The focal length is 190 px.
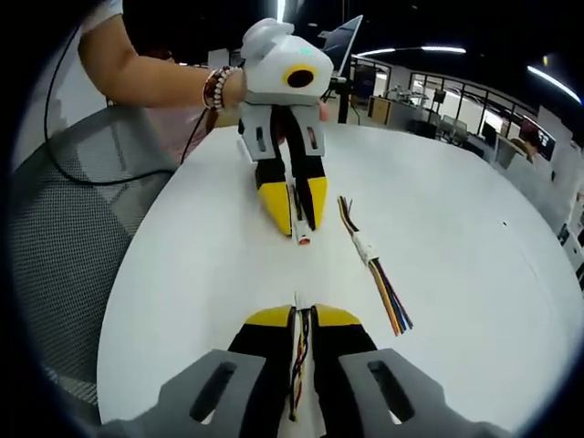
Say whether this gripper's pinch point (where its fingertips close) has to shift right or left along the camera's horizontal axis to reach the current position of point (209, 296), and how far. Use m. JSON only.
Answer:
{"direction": "left", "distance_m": 0.080}

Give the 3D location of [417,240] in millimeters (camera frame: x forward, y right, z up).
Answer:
(181, 129, -20)

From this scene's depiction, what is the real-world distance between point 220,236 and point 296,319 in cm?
10.6

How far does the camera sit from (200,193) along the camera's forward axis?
0.759 ft

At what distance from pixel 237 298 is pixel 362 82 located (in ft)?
19.589

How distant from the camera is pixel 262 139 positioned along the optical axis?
0.161m

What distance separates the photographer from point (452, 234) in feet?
0.624

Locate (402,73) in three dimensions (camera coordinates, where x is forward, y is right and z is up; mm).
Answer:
(4016, 3246, 4654)

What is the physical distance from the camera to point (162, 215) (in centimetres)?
19.5

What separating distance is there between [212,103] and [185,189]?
12.5 centimetres

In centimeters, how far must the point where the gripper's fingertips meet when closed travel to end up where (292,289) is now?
2.0

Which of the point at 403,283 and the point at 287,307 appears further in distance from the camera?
the point at 403,283

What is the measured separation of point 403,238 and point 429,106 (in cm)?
557.5

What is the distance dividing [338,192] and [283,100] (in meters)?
0.132

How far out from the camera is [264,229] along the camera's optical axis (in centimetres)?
18.7

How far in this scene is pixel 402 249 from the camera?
0.561 ft

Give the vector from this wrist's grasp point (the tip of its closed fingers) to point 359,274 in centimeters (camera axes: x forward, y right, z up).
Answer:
(2.3, 3.8, 1.2)

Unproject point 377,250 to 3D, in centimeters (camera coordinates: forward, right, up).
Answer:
(17.0, 7.4, -2.7)

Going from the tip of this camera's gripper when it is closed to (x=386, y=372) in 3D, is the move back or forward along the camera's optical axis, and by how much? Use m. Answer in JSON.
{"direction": "back", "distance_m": 0.082}

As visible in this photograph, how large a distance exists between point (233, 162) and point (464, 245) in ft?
1.198

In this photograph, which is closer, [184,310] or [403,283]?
[184,310]

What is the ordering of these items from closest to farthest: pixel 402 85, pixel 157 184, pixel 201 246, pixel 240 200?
pixel 201 246 → pixel 240 200 → pixel 157 184 → pixel 402 85

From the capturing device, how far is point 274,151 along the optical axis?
164 mm

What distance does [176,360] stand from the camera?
8.6 centimetres

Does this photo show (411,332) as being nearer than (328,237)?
Yes

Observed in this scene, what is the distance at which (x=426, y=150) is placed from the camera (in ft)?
1.537

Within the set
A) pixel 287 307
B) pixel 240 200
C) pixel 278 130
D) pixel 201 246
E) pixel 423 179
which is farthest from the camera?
pixel 423 179
